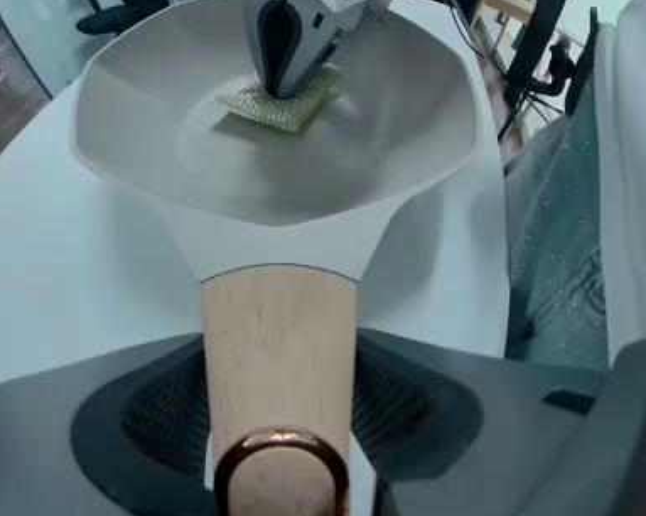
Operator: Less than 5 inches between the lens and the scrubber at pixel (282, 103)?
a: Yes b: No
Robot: b
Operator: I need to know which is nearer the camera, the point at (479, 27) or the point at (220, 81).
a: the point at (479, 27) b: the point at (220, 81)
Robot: b
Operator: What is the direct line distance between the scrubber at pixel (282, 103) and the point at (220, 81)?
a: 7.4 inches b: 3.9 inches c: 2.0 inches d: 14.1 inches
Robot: b
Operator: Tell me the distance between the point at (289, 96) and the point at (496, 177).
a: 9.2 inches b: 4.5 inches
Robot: a
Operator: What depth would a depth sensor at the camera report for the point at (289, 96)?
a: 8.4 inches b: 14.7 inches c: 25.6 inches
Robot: a
